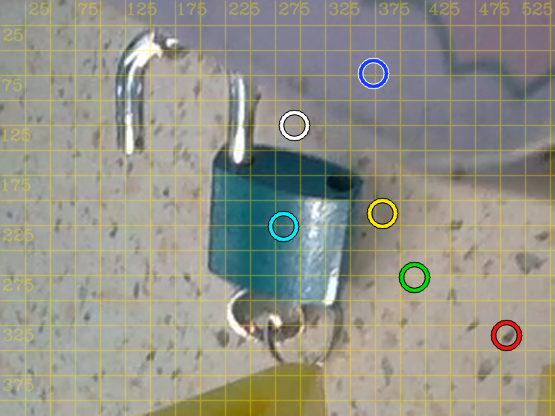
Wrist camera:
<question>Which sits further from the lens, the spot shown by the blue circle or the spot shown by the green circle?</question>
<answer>The spot shown by the green circle.</answer>
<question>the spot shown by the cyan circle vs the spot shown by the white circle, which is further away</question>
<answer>The spot shown by the white circle.</answer>
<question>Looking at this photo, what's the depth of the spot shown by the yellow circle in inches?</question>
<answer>Approx. 6 inches.</answer>
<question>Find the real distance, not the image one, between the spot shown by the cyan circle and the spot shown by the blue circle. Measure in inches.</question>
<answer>Approx. 3 inches.</answer>
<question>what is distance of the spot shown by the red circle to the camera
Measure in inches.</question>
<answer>Approx. 5 inches.</answer>
